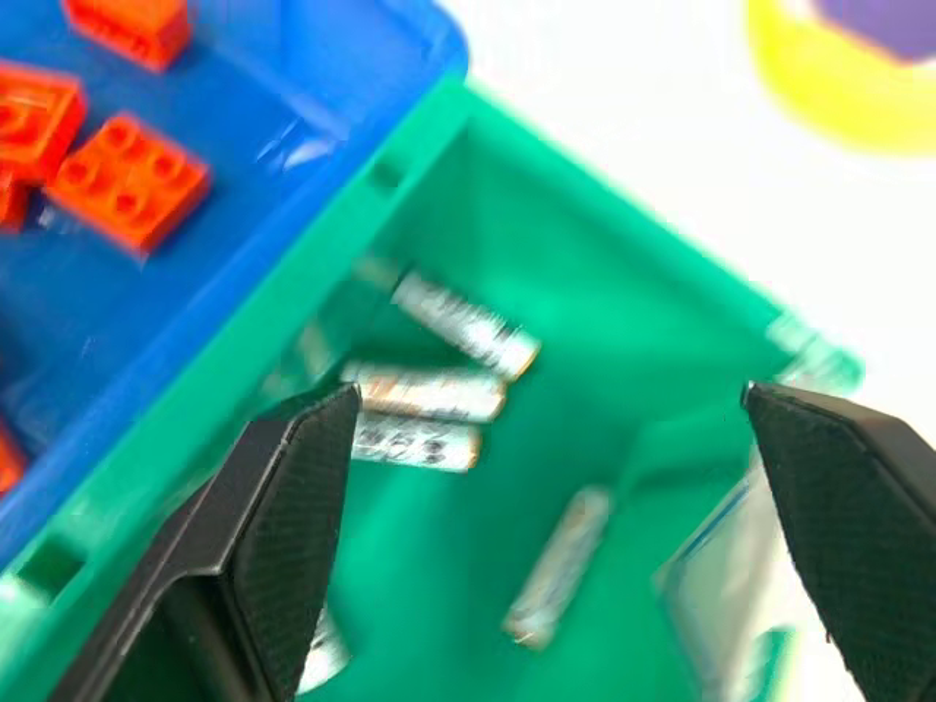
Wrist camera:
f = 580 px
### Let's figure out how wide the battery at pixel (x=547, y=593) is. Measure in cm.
1.3 centimetres

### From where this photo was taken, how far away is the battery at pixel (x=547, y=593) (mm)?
179 millimetres

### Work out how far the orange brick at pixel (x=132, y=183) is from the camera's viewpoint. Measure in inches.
6.6 inches

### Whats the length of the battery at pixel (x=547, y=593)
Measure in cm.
5.5 centimetres

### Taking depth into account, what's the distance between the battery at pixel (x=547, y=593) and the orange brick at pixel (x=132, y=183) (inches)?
6.9 inches

